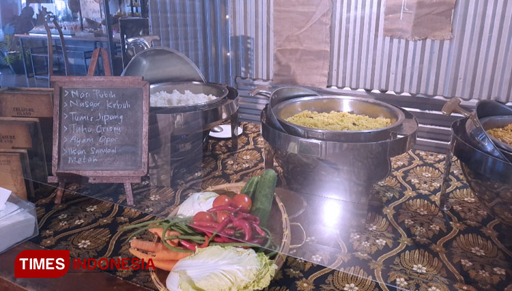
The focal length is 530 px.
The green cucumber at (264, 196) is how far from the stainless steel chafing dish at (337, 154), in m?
0.28

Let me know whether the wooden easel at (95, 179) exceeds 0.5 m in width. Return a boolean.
False

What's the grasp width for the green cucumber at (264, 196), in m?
0.05

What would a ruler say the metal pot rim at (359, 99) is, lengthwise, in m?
0.32

